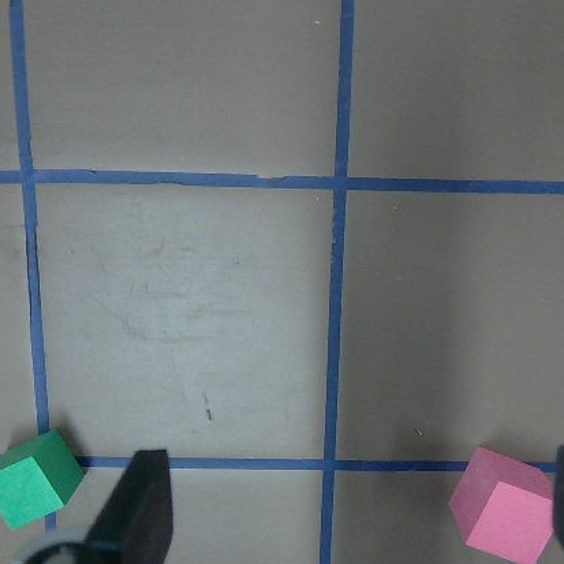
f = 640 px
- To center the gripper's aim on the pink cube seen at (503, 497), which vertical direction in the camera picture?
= down
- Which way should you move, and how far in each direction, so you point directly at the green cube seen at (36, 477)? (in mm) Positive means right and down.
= -233, 159
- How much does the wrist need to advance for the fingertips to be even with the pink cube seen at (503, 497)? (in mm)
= 301
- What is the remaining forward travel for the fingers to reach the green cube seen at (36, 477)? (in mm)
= 300
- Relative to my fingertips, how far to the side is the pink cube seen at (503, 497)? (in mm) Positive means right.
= 124
